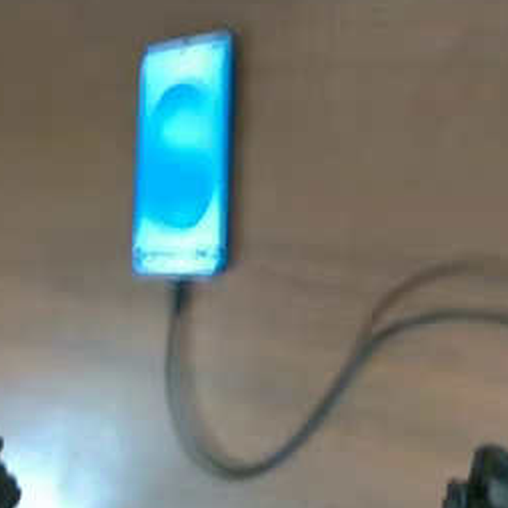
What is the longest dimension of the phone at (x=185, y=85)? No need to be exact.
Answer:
16cm
